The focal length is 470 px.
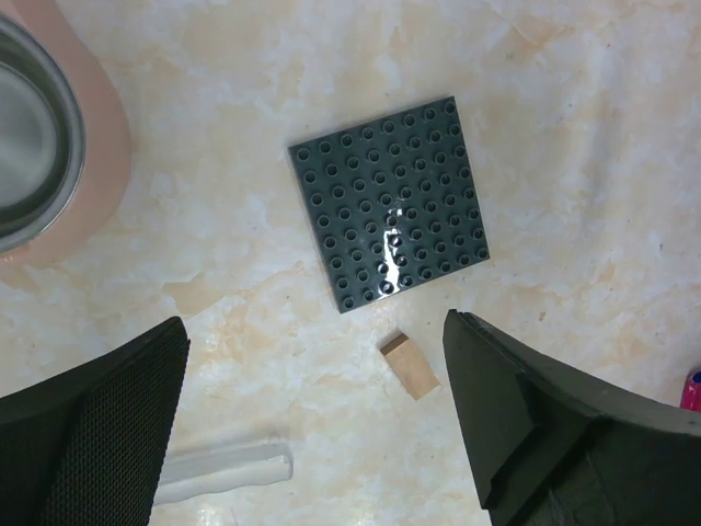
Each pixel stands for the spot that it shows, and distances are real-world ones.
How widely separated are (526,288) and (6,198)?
1.267ft

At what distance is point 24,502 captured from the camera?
0.203 ft

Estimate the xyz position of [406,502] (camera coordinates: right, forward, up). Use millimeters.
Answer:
(49, 416, -209)

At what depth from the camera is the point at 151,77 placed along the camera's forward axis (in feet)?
0.980

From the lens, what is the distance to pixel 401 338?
37.9 cm

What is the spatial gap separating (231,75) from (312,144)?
7.1 cm

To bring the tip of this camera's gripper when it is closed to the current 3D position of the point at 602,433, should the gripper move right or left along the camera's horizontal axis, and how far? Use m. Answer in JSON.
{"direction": "right", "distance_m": 0.047}

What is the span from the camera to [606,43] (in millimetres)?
383

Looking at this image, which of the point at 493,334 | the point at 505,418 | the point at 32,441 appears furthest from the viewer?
the point at 493,334

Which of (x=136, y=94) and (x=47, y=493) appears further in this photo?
(x=136, y=94)

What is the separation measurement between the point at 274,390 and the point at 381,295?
0.111m

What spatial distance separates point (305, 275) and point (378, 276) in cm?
5.5

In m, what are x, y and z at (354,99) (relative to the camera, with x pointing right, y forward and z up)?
(0.002, 0.337, 0.117)

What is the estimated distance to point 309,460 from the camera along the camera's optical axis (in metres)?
0.383

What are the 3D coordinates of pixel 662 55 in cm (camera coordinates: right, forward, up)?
(25.4, 39.9, 16.9)

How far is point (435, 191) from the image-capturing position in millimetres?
358

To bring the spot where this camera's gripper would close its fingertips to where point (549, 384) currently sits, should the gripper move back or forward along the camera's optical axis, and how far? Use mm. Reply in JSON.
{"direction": "back", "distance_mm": 52}

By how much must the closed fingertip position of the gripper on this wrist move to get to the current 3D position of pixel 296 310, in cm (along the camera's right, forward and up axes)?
(-3.2, 20.6, -1.7)

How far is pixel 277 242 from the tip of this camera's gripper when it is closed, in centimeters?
20.1

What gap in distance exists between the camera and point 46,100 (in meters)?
0.265

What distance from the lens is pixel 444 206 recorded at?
1.188ft

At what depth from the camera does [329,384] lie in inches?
14.72

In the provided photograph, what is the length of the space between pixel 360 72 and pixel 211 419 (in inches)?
10.93

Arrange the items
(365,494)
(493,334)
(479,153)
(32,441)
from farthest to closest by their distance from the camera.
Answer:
1. (365,494)
2. (479,153)
3. (493,334)
4. (32,441)

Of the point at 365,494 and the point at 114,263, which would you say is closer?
the point at 114,263

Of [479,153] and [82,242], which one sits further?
[479,153]

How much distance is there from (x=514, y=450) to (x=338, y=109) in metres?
0.282
